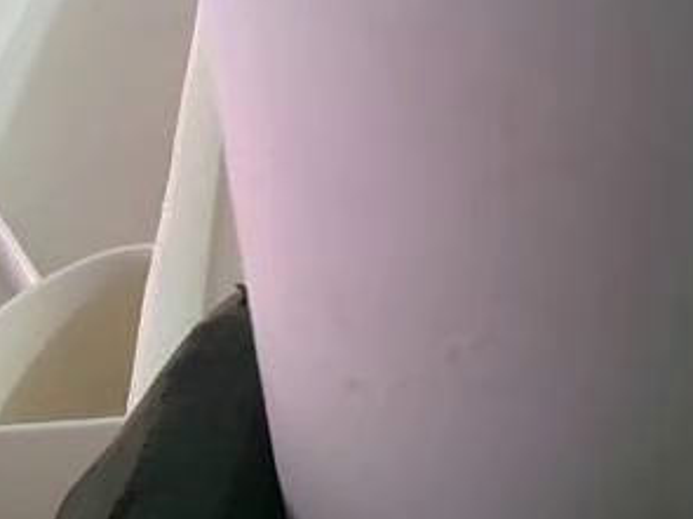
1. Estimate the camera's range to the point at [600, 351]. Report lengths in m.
Approx. 0.049 m.
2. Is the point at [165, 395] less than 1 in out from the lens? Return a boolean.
False
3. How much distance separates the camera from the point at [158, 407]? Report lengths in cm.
Approx. 6.7 cm.
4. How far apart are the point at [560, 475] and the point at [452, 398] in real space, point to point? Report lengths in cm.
Approx. 0.7 cm.
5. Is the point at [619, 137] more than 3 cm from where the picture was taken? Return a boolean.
True
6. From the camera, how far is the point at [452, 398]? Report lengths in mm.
Approx. 51 mm.
